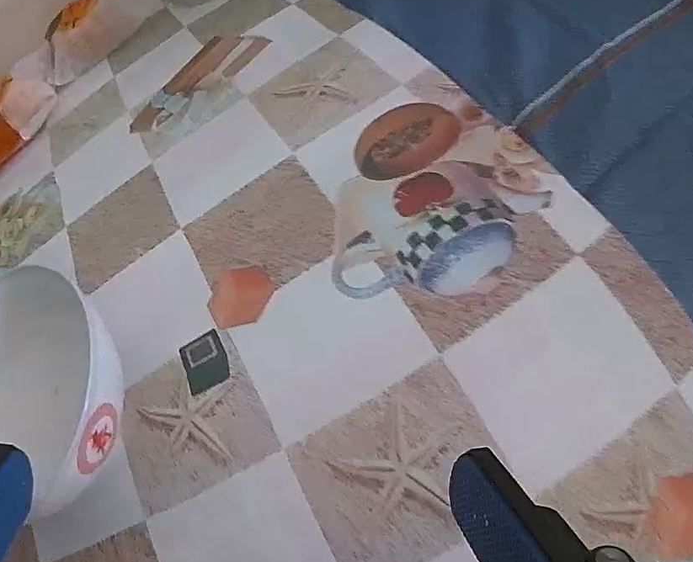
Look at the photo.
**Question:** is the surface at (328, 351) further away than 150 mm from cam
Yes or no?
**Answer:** Yes

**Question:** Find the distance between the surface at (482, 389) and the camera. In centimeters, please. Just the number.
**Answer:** 17.5

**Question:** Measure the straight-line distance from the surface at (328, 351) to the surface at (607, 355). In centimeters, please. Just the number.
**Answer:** 10.6

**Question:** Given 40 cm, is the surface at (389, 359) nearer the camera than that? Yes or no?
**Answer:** Yes

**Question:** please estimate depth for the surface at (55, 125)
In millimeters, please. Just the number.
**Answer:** 337

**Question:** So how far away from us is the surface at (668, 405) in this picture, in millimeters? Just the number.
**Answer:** 154

